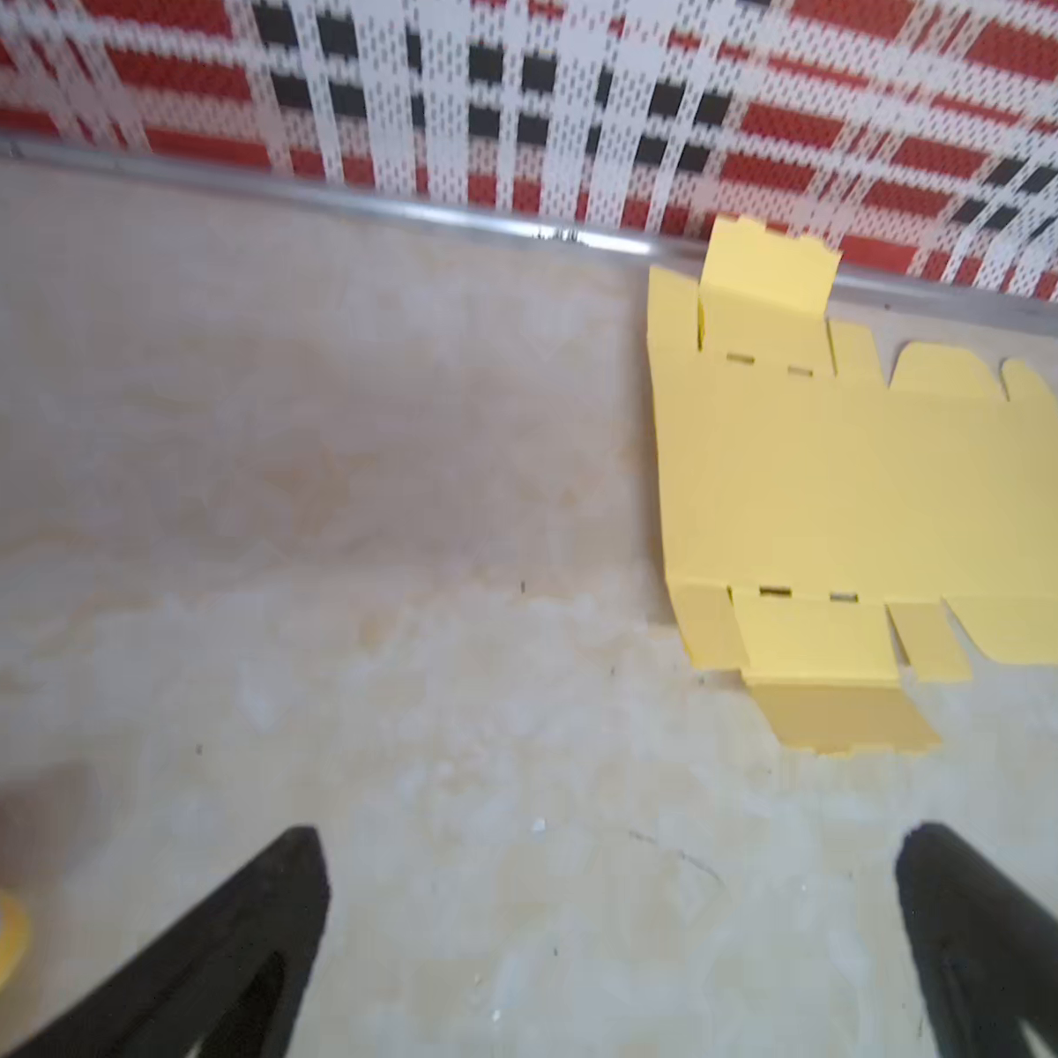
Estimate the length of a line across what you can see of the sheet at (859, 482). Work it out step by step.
Actual span ≈ 27.6 cm
Edge pixels: (769, 229), (931, 681)
Apparent span = √((931 − 769)² + (681 − 229)²) = 480 px
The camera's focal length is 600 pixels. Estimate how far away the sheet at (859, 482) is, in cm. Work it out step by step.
Distance = focal length × actual span ÷ apparent span = 600 × 27.6 ÷ 480 = 34.5 cm
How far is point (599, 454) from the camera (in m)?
0.342
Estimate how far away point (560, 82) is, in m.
0.358
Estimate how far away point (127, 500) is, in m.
0.274
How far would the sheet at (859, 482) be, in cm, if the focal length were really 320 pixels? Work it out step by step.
Distance = focal length × actual span ÷ apparent span = 320 × 27.6 ÷ 480 = 18.4 cm
